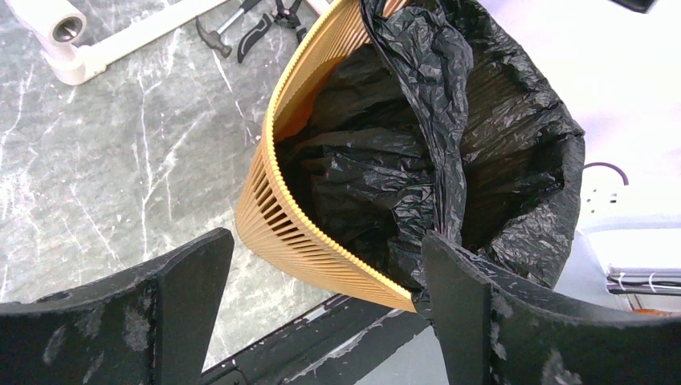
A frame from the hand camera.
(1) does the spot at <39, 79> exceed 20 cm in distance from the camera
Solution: yes
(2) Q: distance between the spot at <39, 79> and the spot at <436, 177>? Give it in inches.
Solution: ~18.9 in
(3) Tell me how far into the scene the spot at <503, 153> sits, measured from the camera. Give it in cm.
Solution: About 33.3 cm from the camera.
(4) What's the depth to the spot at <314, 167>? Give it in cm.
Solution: I'd say 27.9 cm.
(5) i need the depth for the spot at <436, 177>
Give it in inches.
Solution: The spot at <436, 177> sits about 8.0 in away.
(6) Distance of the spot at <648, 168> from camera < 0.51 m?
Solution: no
